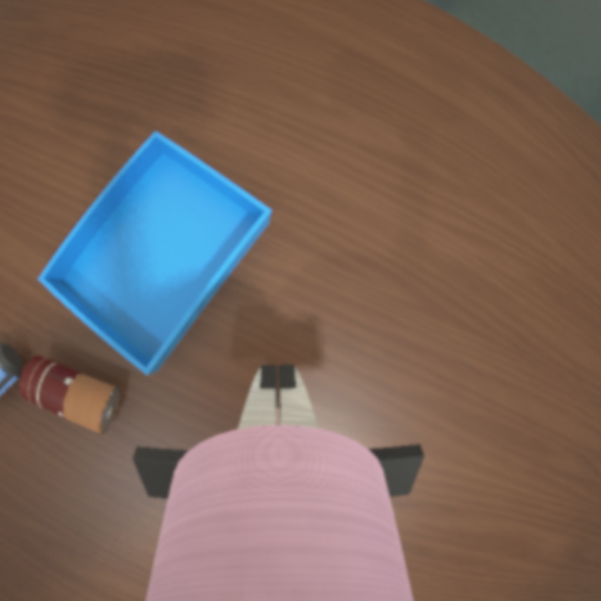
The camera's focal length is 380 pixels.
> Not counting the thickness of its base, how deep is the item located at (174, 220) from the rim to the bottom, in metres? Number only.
0.020
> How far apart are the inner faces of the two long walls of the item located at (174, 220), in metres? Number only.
0.073
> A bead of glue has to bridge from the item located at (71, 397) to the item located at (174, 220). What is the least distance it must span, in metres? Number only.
0.018
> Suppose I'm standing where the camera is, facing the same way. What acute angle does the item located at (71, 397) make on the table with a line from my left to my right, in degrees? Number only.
17
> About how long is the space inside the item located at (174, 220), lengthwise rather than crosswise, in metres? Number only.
0.095
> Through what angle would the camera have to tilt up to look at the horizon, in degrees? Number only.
80
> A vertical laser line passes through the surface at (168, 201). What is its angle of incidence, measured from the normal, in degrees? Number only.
0
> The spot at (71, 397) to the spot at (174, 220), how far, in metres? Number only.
0.109
